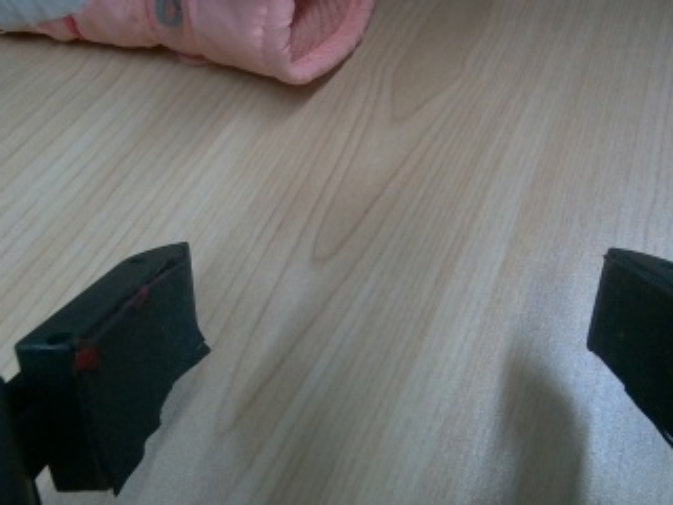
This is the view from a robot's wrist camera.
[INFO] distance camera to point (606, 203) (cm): 13.0
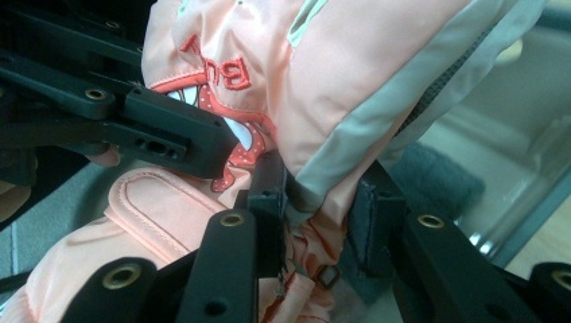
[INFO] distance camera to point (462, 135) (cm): 21.3
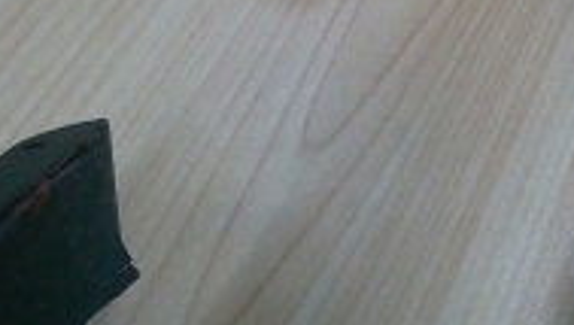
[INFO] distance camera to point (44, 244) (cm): 8.0
